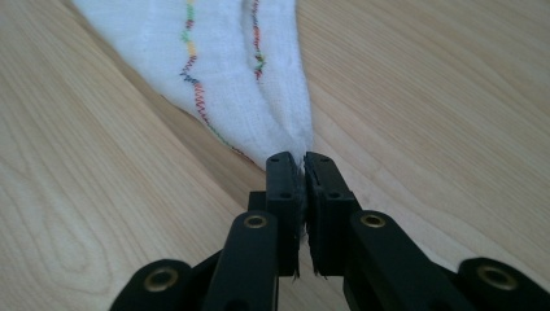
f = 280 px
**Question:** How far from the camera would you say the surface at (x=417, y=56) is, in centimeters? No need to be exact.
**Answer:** about 18 cm

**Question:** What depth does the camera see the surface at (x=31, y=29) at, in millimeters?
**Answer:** about 169 mm

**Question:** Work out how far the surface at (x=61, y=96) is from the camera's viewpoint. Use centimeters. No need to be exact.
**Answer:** about 15 cm

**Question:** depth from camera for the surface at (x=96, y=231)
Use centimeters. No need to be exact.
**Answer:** about 12 cm

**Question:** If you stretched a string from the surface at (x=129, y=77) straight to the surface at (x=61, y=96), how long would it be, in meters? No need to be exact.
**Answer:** about 0.04 m

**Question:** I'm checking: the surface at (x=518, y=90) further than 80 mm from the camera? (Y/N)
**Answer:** Y

